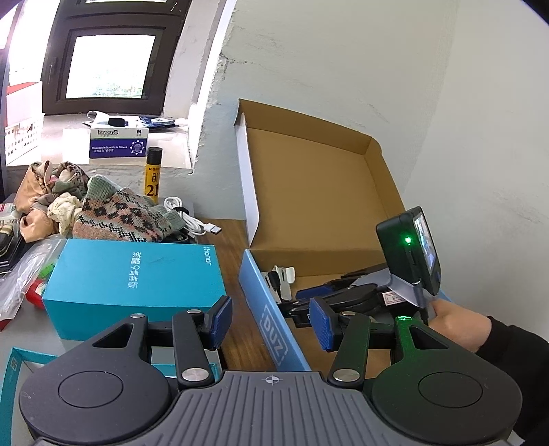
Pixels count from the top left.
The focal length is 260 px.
Camera-to-spot at pixel <145, 401> range? Round it. Reply in plain English. The spot at pixel <145, 401> sits about 4 cm away.
How far apart are the spot at pixel <66, 173> and the spot at pixel <391, 59> in real space, point to point? Round it. Reply in plain English. Estimated: 69 cm.
Tell me how far into the scene the spot at pixel <391, 59> sits, measured from the camera. Round it. Reply in plain English. It's roughly 44 cm from the lens.
Camera-to-spot at pixel <52, 225> range? Round it. Reply in plain English. 25 cm from the camera.
